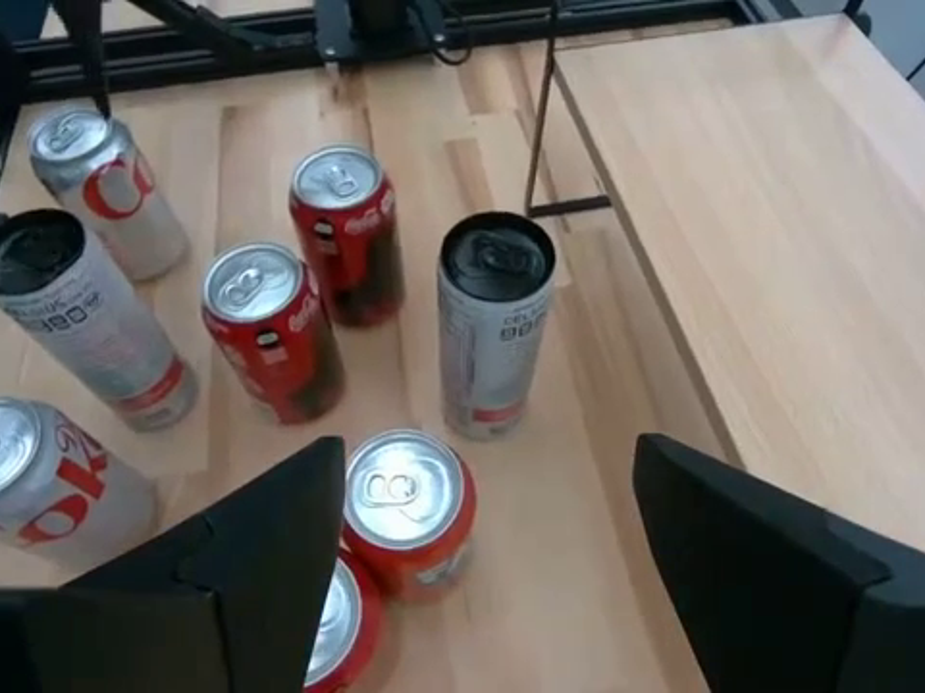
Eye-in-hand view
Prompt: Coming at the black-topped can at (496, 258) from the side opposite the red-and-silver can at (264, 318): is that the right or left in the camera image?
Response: Right.

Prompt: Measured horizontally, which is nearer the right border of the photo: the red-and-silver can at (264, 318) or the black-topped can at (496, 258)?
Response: The black-topped can.

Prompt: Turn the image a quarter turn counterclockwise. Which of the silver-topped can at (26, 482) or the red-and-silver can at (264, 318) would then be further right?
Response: The silver-topped can.

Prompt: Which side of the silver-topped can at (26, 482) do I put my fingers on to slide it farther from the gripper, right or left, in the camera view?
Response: Right.

